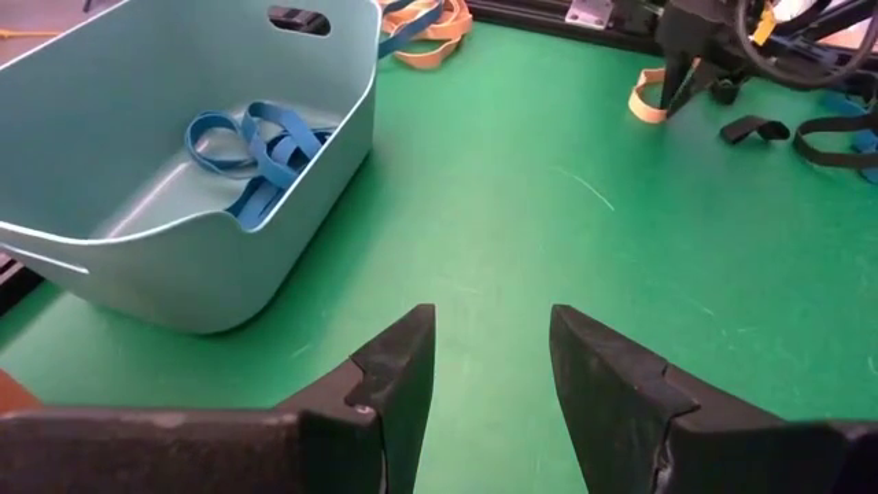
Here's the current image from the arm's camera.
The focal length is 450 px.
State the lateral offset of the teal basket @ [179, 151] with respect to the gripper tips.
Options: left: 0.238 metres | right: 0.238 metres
left: 0.238 metres
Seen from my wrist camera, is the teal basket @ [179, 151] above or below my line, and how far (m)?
Up: 0.006 metres.
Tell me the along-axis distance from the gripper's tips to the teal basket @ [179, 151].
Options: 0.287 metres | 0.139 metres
0.287 metres
